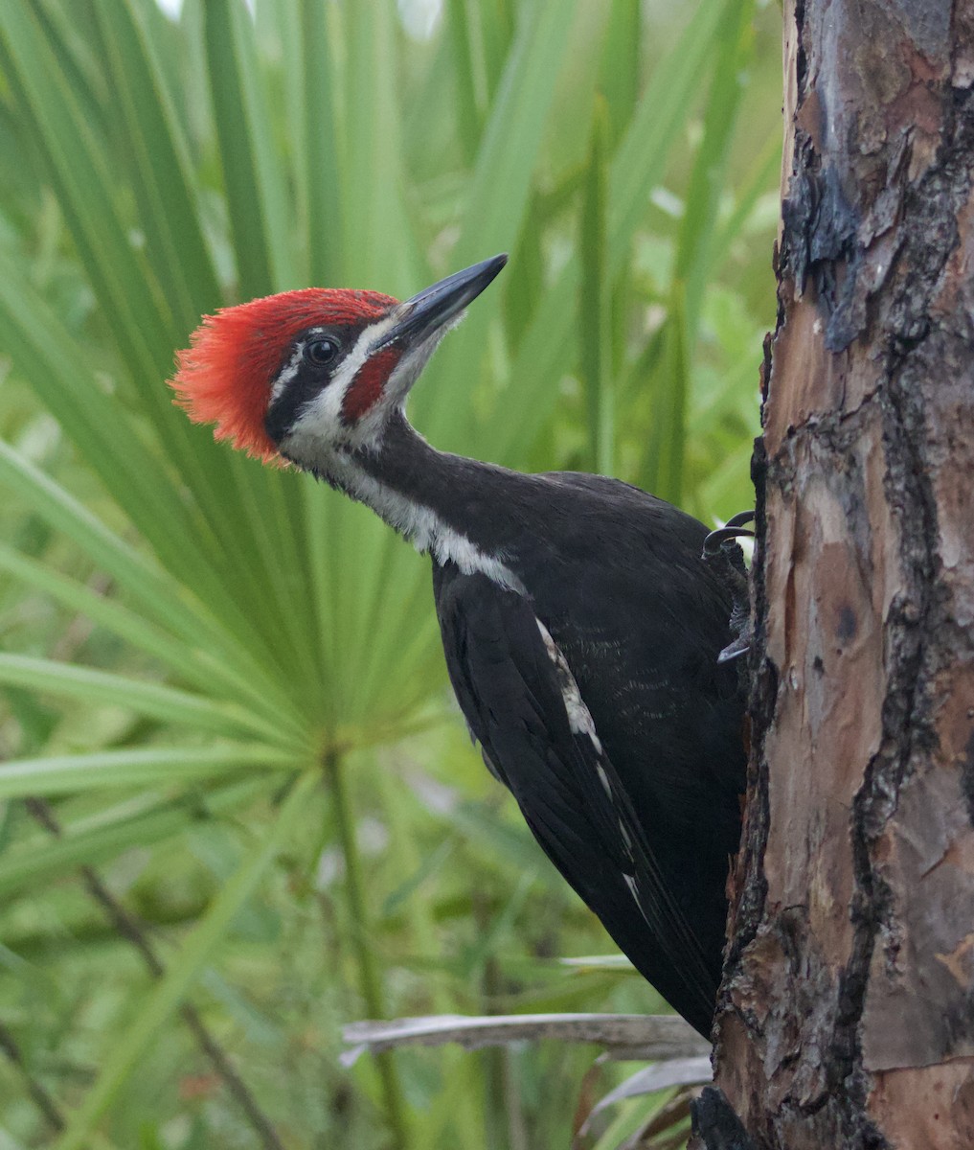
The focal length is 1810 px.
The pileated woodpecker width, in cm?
Roughly 9.9 cm.
